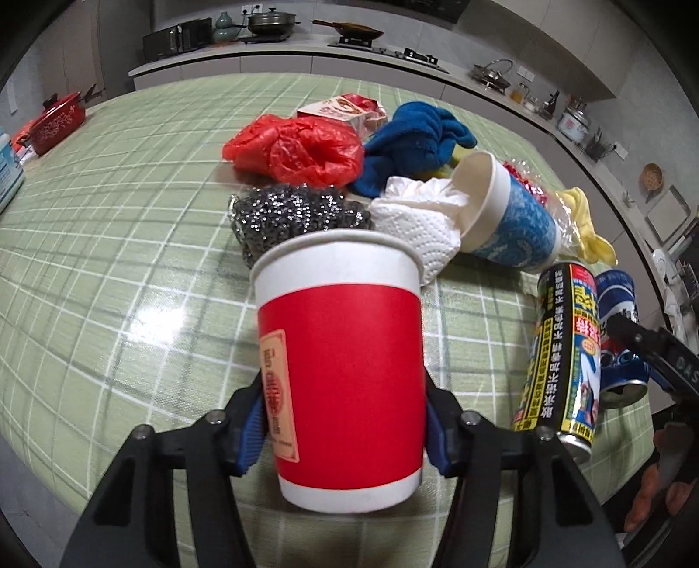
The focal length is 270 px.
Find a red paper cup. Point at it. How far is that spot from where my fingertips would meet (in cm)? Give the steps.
Where the fingertips would meet: pixel (341, 367), depth ~ 13.1 cm
Red paper cup: pixel (341, 384), depth ~ 7.6 cm
Ahead = object depth - fingertip depth = 7.6 - 13.1 = -5.5 cm
Right of the fingertips ~ 0.0 cm
Down from the fingertips ~ -0.9 cm
Distance = sqrt(ahead**2 + right**2 + down**2) = sqrt((-5.5)**2 + 0.0**2 + (-0.9)**2) = 5.6 cm
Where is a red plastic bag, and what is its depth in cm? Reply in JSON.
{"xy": [302, 148], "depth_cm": 16.8}
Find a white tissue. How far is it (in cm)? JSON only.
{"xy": [420, 218], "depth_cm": 14.7}
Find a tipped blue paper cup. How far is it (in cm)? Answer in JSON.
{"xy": [511, 227], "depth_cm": 13.9}
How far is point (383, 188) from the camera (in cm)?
20.6
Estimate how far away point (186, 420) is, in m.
0.106
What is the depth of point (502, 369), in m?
0.145
